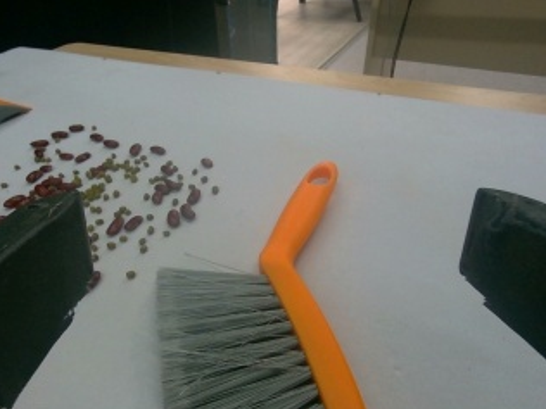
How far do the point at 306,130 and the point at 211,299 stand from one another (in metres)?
0.205

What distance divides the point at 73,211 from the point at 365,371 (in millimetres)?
150

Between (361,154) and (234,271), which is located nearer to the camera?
(234,271)

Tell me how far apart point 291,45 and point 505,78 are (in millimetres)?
1765

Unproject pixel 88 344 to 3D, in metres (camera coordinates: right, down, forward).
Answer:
(-0.094, 0.071, 0.185)

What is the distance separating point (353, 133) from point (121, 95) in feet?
0.902

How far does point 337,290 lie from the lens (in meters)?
0.210

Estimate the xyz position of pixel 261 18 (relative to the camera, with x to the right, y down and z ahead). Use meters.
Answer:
(-0.060, -0.960, 1.926)

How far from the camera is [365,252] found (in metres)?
0.232

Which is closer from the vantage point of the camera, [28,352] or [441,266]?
[28,352]

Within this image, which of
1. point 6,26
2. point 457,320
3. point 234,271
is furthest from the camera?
point 6,26

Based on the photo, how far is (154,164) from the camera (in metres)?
0.315

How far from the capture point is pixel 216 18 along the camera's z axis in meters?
1.579

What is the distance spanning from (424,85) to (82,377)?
1.548ft

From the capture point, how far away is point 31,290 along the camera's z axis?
64 mm

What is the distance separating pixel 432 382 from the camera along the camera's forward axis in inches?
6.72

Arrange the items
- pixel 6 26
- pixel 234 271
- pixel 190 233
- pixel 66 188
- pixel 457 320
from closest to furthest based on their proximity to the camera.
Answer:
pixel 457 320 < pixel 234 271 < pixel 190 233 < pixel 66 188 < pixel 6 26

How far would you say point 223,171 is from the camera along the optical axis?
1.000 feet

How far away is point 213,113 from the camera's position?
39.2 cm

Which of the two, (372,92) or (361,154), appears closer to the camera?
(361,154)

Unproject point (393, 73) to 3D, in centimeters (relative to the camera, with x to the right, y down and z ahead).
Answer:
(46.4, -51.1, 148.9)

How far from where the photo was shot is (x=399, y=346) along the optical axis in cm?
18.5

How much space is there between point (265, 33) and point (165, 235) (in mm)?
1988
